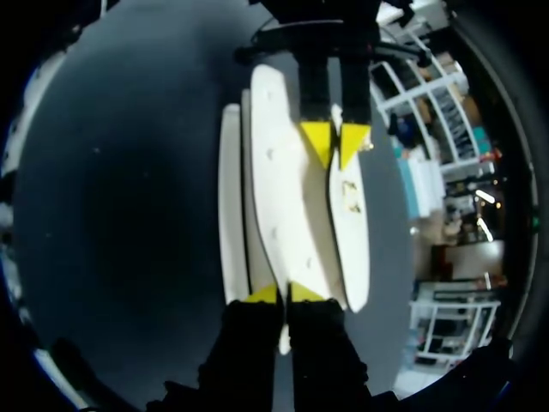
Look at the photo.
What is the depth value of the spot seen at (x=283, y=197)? 11.1 centimetres
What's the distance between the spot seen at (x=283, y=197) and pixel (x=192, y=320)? 11.5 centimetres
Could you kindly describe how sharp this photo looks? The photo looks rather soft and blurry, with little fine detail.
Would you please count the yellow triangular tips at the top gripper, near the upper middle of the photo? There are two yellow triangular tips at the top gripper.
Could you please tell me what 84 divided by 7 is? 12
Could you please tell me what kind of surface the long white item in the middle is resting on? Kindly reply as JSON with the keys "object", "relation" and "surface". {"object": "long white item", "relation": "on", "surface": "dark grey surface"}
